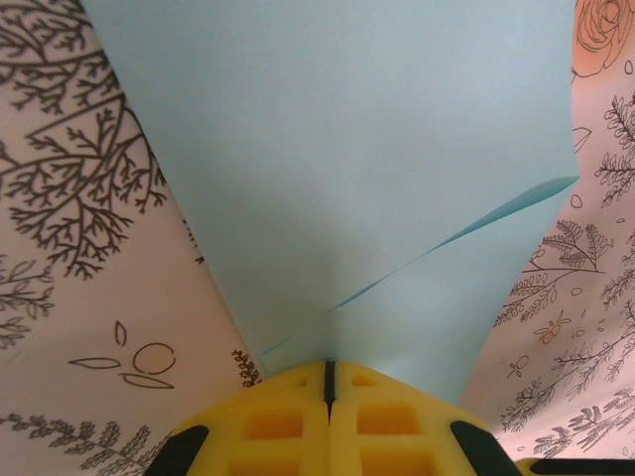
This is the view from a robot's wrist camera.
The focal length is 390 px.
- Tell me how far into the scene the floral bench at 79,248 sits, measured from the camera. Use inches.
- The depth is 2.4 in.
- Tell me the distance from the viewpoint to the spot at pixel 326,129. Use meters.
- The spot at pixel 326,129 sits about 0.071 m away.
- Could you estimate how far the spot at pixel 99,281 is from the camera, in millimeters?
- The spot at pixel 99,281 sits about 64 mm away.
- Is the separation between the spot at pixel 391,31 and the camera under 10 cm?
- yes
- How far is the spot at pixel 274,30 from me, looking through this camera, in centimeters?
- The depth is 6.1 cm.
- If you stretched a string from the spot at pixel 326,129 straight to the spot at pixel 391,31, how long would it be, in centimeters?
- Somewhere around 2.1 cm.
